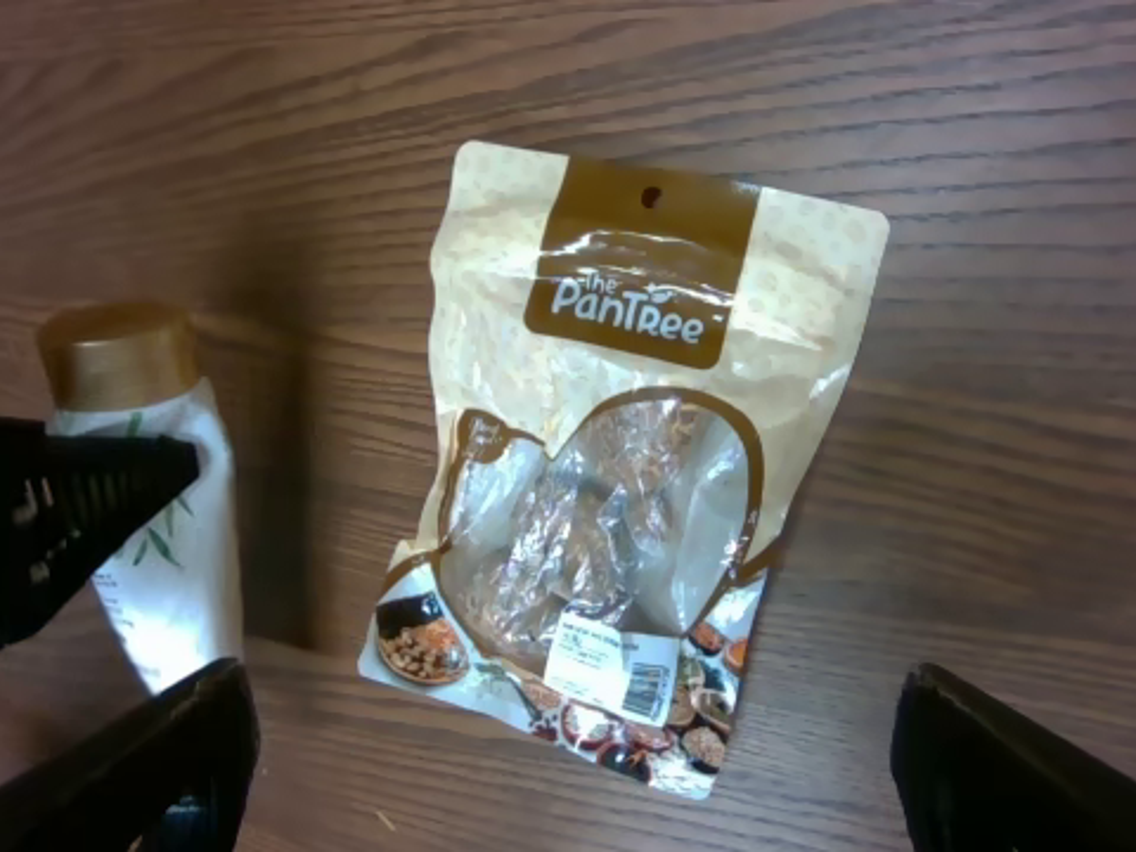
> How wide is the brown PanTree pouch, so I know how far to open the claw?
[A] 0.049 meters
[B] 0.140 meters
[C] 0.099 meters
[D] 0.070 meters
B
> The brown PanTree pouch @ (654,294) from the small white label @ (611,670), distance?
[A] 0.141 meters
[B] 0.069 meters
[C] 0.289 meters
A
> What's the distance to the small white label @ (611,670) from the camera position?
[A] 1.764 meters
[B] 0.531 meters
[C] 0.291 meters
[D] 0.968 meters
C
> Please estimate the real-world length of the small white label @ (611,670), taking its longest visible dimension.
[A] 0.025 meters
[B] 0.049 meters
B
